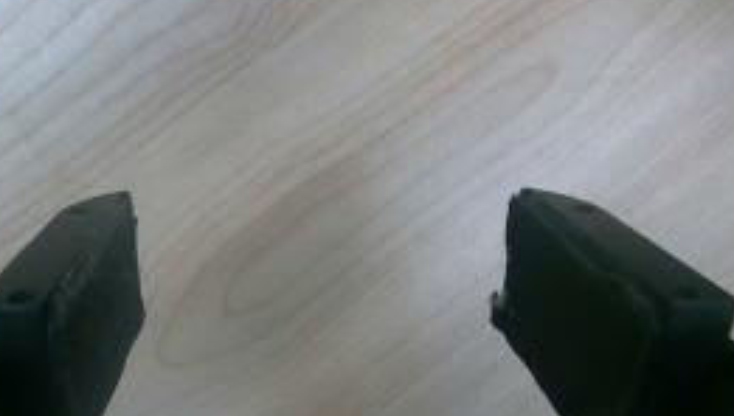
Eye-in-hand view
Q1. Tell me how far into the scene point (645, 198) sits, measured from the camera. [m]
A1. 0.171 metres

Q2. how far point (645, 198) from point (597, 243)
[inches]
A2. 3.6 inches

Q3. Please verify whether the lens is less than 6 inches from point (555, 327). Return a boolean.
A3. true

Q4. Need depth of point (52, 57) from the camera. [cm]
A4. 14.7 centimetres

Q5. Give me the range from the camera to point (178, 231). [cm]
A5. 15.2 centimetres

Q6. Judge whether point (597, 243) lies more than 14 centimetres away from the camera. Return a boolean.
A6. false

